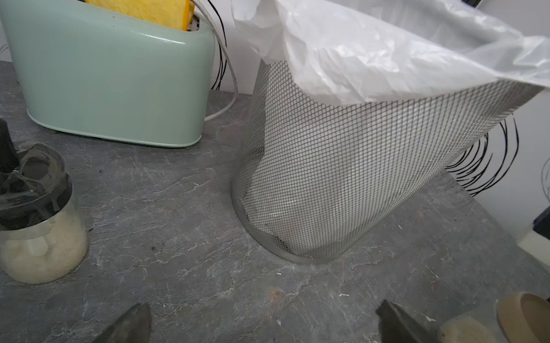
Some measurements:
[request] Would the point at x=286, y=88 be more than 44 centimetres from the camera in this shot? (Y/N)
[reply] N
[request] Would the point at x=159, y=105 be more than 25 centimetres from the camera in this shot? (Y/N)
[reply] Y
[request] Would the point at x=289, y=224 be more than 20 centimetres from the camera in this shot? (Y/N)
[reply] Y
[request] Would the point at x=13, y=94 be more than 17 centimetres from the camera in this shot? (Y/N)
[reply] Y
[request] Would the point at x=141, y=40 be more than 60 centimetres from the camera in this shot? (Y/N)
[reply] N
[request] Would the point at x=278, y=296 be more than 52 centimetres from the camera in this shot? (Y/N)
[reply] N
